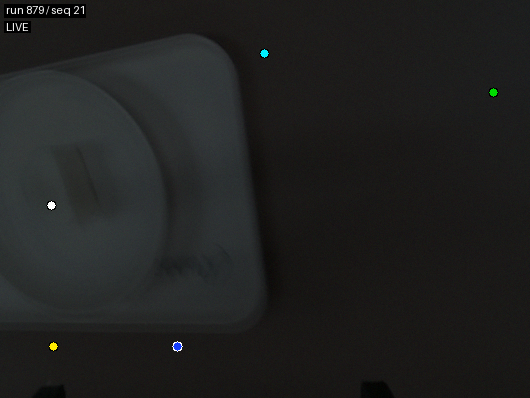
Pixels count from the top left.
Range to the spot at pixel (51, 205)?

In this image, the depth of the spot at pixel (51, 205) is roughly 38.4 centimetres.

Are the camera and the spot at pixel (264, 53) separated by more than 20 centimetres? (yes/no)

Yes

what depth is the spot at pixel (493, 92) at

The camera is separated from the spot at pixel (493, 92) by 31.3 centimetres.

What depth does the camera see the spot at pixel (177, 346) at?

The spot at pixel (177, 346) lies at roughly 41.5 centimetres from the camera.

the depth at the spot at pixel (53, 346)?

From the viewpoint of this photo, the spot at pixel (53, 346) is 45.6 centimetres away.

